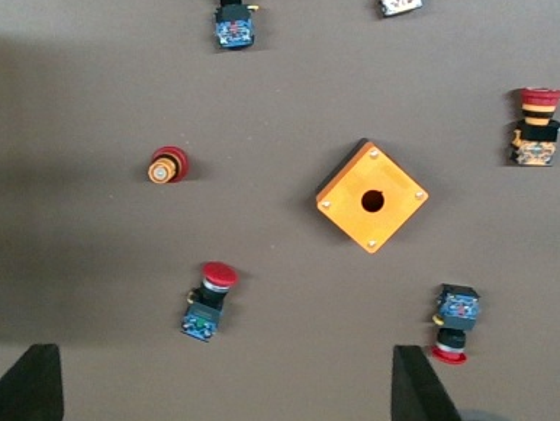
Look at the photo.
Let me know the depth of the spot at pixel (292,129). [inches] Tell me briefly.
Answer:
The depth of the spot at pixel (292,129) is 22.4 in.
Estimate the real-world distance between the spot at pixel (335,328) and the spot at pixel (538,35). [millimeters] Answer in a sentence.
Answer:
The actual distance between the spot at pixel (335,328) and the spot at pixel (538,35) is close to 367 mm.
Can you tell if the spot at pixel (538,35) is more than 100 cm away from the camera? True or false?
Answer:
False.
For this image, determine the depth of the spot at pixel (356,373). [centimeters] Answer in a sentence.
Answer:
The camera sees the spot at pixel (356,373) at a depth of 64.2 cm.
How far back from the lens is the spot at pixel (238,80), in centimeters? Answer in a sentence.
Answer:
The spot at pixel (238,80) lies at roughly 55.7 cm from the camera.
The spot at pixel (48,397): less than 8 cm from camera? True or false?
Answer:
False.
